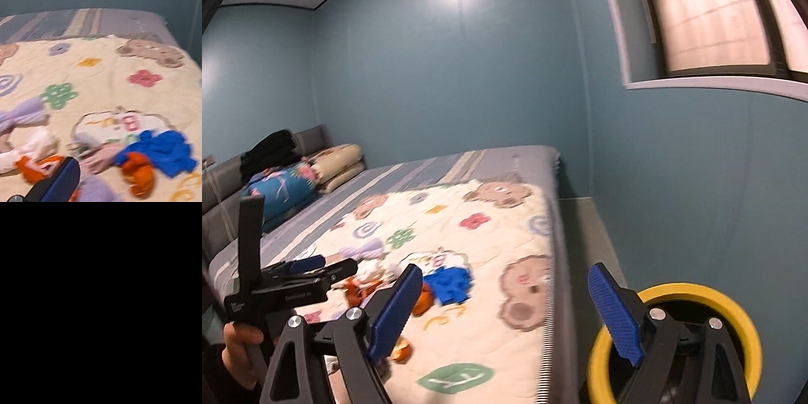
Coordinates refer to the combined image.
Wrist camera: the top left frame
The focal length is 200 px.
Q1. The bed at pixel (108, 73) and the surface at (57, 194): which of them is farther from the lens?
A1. bed at pixel (108, 73)

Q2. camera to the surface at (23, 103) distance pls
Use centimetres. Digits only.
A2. 40.1

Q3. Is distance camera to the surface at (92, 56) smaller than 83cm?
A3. Yep.

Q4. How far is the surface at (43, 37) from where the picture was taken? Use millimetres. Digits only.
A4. 1005

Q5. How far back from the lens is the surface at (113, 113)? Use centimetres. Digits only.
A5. 42.5

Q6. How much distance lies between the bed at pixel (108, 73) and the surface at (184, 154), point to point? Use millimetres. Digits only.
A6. 315

